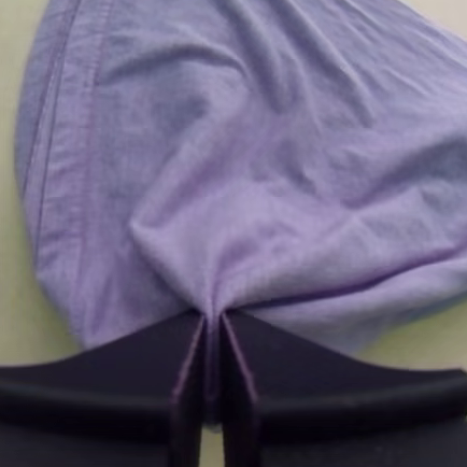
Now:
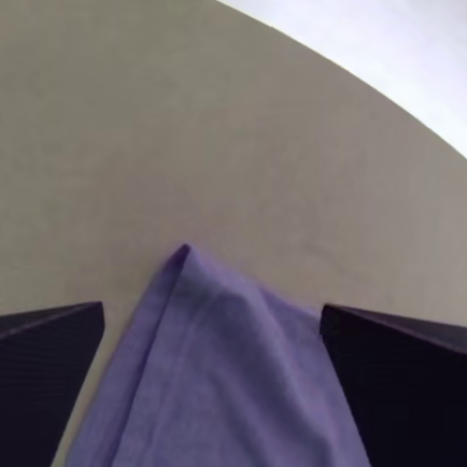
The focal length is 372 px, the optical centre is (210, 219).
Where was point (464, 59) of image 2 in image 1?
out of view
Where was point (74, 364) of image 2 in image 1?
on the gripper
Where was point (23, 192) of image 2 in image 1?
out of view
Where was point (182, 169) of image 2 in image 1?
out of view
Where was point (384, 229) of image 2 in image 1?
out of view
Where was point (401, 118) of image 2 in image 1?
out of view
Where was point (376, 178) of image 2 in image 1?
out of view
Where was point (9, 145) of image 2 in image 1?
out of view
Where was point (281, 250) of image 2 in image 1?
out of view
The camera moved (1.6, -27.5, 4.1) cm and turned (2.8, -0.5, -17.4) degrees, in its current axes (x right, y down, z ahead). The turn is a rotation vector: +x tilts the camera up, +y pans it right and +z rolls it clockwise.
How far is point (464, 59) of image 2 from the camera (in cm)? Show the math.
In image 1: out of view, so can't triangulate
Depth by eye ~ 25.3 cm
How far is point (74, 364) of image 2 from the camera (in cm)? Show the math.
In image 1: it moves with the camera, so can't triangulate
Depth by eye ~ 8.6 cm
